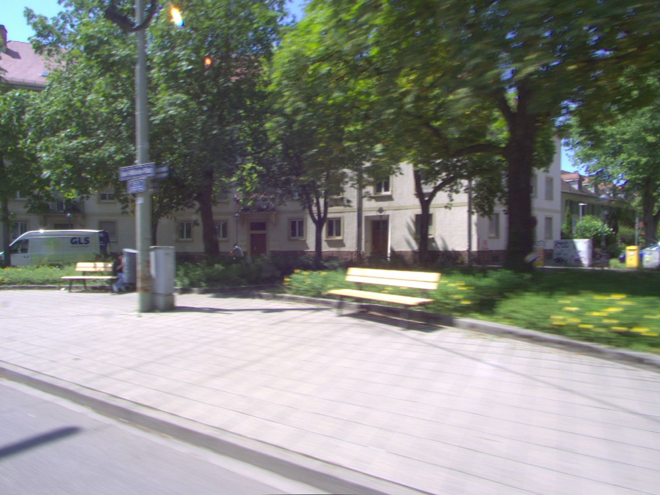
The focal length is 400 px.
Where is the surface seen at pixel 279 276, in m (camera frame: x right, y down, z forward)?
(-1.66, 0.89, 12.96)

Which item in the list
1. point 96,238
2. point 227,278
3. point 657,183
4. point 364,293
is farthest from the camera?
point 657,183

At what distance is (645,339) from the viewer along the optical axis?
15.4ft

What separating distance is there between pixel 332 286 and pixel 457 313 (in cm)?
296

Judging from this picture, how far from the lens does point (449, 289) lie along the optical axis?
701 centimetres

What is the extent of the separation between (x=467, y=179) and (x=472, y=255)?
581cm

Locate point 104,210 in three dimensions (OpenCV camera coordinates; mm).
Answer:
(-18104, -2810, 31609)

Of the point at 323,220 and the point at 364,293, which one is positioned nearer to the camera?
the point at 364,293

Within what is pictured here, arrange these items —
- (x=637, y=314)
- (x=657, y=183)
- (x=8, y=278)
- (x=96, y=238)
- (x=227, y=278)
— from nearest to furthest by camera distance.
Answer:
(x=637, y=314), (x=227, y=278), (x=8, y=278), (x=96, y=238), (x=657, y=183)

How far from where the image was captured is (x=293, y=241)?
104ft

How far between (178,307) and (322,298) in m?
3.27

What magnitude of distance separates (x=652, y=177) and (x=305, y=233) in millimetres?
28371

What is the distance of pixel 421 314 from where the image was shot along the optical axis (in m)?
7.02

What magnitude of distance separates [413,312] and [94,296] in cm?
864

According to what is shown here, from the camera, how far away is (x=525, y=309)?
20.1 ft

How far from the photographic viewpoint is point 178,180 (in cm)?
1755

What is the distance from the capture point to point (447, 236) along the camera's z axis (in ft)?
90.2

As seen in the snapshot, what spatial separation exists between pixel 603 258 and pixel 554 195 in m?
14.7

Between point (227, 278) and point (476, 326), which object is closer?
point (476, 326)

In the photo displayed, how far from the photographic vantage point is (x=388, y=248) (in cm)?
2980

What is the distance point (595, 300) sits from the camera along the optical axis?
6169 millimetres

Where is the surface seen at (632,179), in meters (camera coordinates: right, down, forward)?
(25.21, -5.46, 35.30)

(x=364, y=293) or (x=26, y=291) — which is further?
(x=26, y=291)
